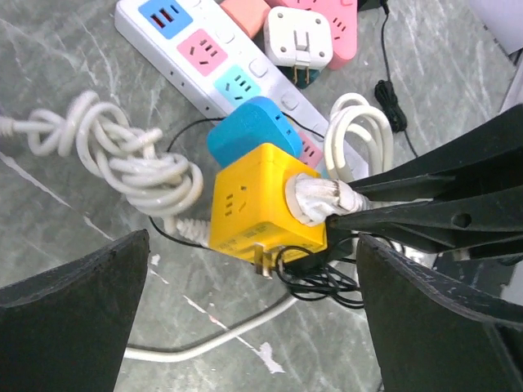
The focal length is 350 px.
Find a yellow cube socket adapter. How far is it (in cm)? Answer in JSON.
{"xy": [253, 224], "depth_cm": 20.8}
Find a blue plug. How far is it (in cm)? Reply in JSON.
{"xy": [256, 124], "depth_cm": 24.5}
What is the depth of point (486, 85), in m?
0.535
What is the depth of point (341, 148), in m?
0.245
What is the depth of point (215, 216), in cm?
23.5
